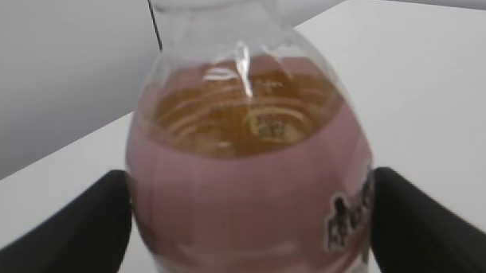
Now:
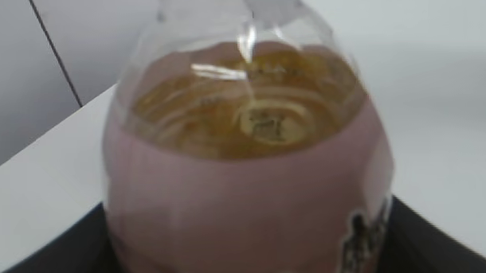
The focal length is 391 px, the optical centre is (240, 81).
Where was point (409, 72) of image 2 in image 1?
out of view
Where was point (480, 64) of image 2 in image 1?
out of view
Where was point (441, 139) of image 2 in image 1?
out of view
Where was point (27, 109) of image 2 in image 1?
[124, 78]
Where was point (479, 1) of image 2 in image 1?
out of view
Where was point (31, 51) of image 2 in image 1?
[137, 26]
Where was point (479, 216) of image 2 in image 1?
out of view
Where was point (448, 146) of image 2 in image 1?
out of view
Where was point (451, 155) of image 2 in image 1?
out of view
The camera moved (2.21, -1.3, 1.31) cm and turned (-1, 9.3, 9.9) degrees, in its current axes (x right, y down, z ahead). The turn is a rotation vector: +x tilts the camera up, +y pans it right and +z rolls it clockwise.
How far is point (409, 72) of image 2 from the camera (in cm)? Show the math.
Same point in image 1: out of view, so can't triangulate
Depth by eye ≈ 36.6 cm
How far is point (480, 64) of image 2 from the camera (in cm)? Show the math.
Same point in image 1: out of view, so can't triangulate
Depth by eye ≈ 35.3 cm
